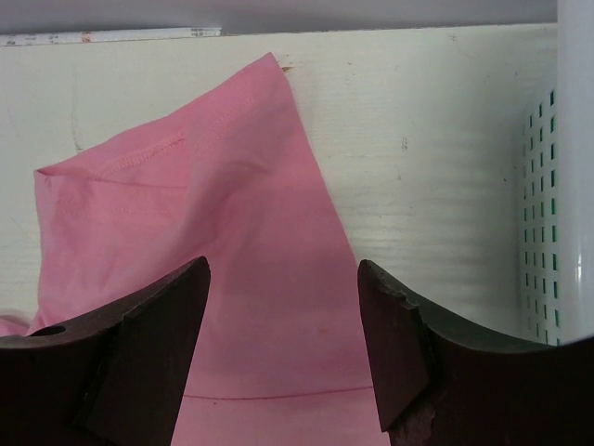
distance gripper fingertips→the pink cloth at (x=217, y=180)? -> 63 millimeters
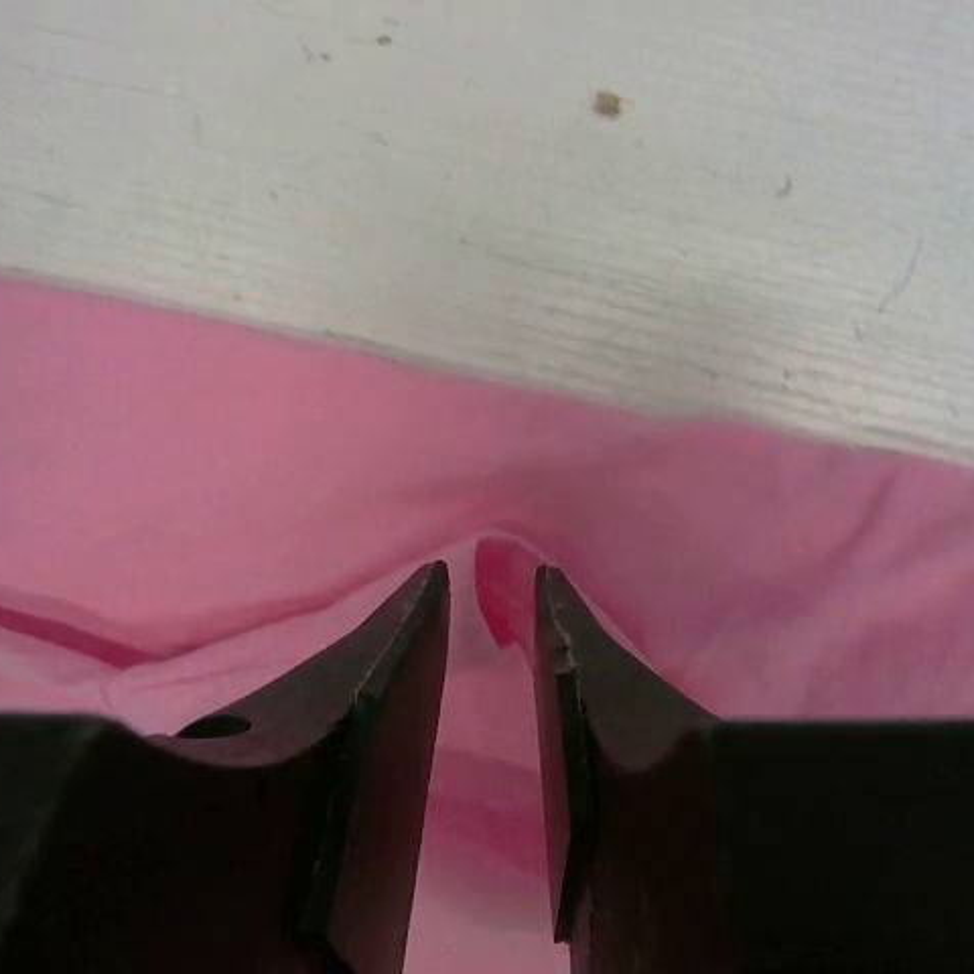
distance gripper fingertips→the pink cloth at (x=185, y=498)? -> 108 millimeters
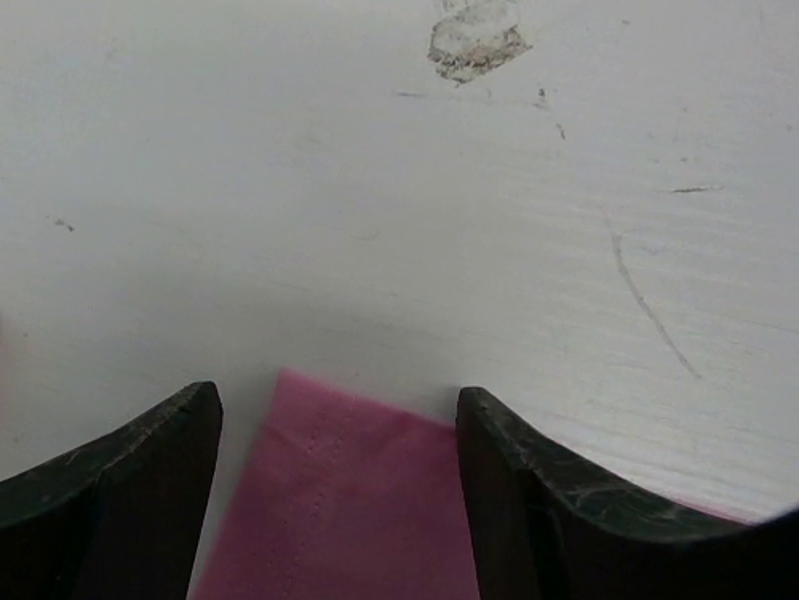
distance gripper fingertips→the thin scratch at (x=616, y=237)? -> 82 millimeters
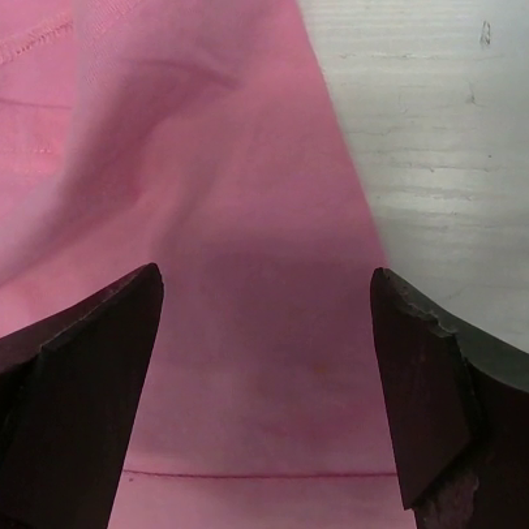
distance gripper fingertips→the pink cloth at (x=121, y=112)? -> 62 millimeters
